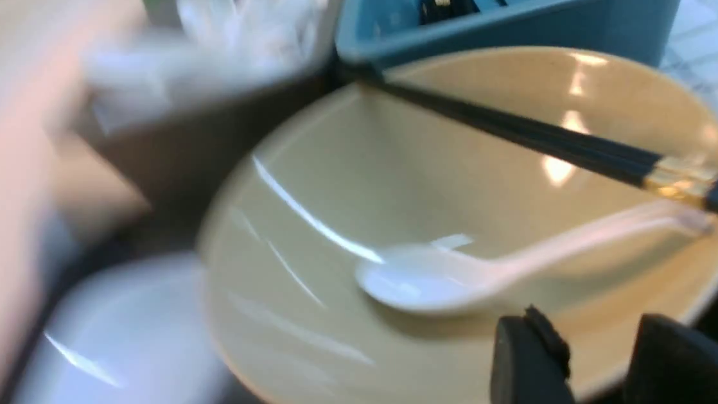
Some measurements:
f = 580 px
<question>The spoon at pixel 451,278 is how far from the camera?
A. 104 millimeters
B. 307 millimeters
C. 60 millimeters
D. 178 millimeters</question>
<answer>B. 307 millimeters</answer>
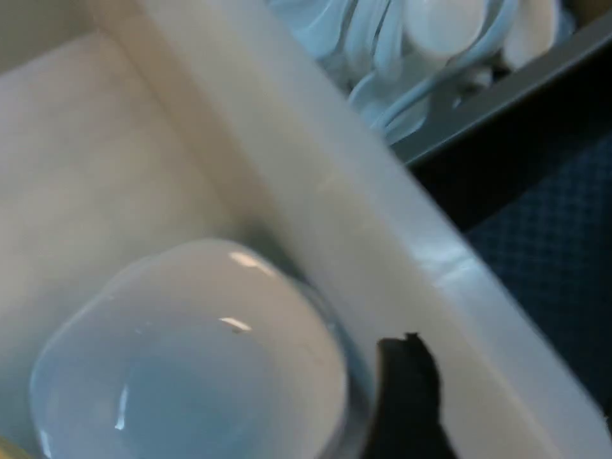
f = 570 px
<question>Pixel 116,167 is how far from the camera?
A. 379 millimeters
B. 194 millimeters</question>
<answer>A. 379 millimeters</answer>
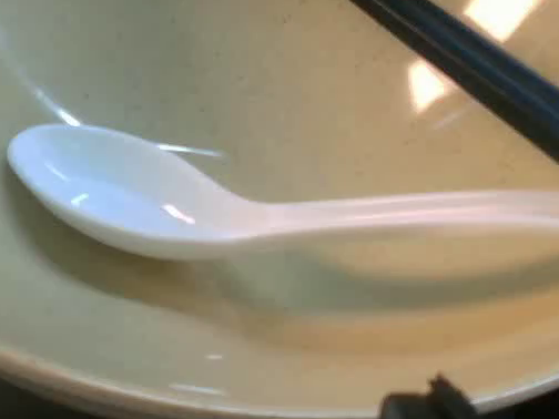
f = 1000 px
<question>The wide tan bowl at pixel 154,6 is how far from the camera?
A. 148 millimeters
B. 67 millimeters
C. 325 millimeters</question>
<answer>C. 325 millimeters</answer>
